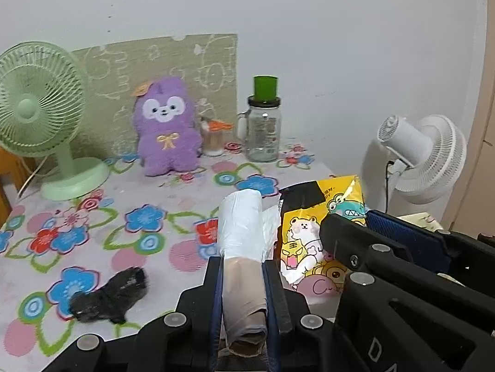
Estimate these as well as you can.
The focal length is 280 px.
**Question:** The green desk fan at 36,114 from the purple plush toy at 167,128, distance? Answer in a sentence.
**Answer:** A straight line from the green desk fan at 36,114 to the purple plush toy would be 27.0cm long.

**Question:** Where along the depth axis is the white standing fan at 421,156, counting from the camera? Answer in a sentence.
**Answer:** The estimated depth of the white standing fan at 421,156 from the camera is 68.9cm.

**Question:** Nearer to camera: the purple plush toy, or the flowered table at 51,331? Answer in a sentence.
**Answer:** Between the purple plush toy and the flowered table, the one more in the foreground is the flowered table.

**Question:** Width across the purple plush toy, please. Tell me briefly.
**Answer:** Width-wise, the purple plush toy comes in at 13.4cm.

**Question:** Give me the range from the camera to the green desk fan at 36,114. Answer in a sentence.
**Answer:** Seen from the camera, the green desk fan at 36,114 lies at a depth of 37.2cm.

